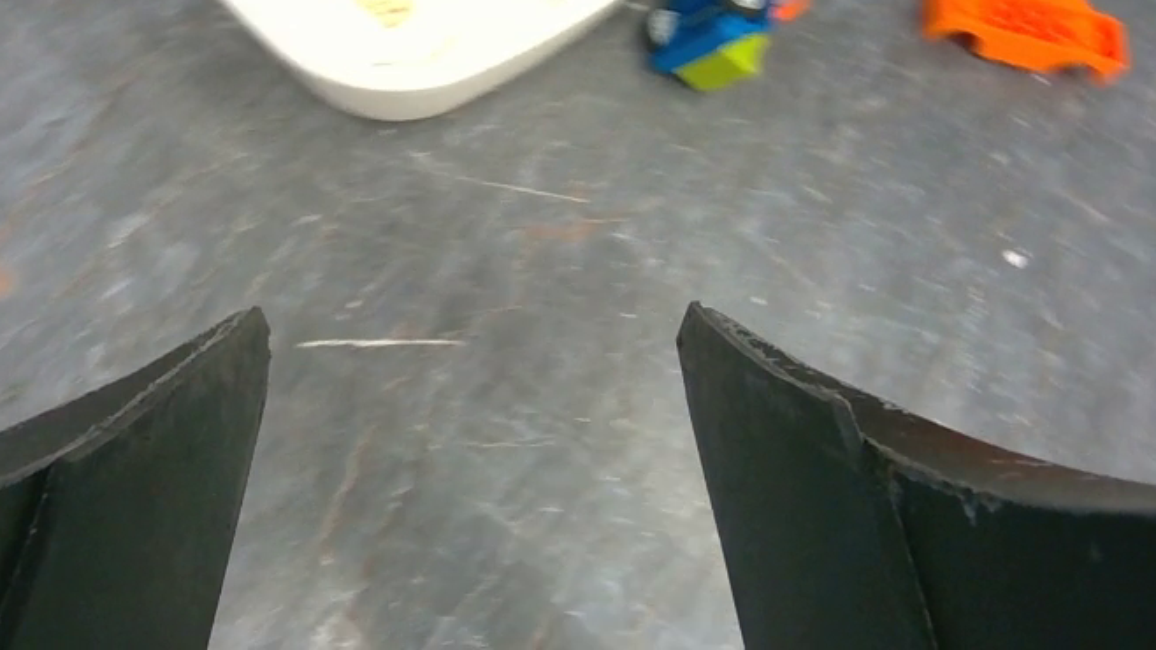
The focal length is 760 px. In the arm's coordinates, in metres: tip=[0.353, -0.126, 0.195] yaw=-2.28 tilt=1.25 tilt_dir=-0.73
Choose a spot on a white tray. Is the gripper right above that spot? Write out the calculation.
White tray: pixel (480, 18)
Going straight down, the gripper lands at: (457, 434)
Gap right in the image ≈ 0.011 m
Gap up in the image ≈ 0.203 m
Image right, in the arm's axes = (cos(yaw), sin(yaw)) = (cos(-2.28), sin(-2.28)) = (-0.651, -0.759)
Image up, in the arm's axes = (-sin(yaw), cos(yaw)) = (0.759, -0.651)
Move = gap right × image right + gap up × image up = 0.011 × (-0.651, -0.759) + 0.203 × (0.759, -0.651) = (0.147, -0.141) m
Goal = tip + move = (0.353, -0.126) + (0.147, -0.141) = (0.500, -0.267) m
Distance to move = √(0.147² + (-0.141)²) = 0.204 m
Lined up (within 0.02 m)? 0.204 ≥ 0.02, so no
